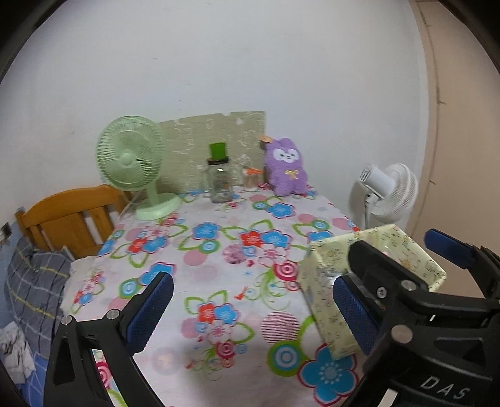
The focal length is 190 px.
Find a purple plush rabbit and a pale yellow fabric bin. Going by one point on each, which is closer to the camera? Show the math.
Purple plush rabbit: at (283, 158), depth ≈ 62.6 cm
Pale yellow fabric bin: at (381, 238), depth ≈ 29.1 cm
Compare the depths: 29.1 < 62.6
Closer: pale yellow fabric bin
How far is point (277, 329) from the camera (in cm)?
25.0
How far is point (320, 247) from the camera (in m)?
0.268
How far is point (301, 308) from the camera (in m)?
0.280
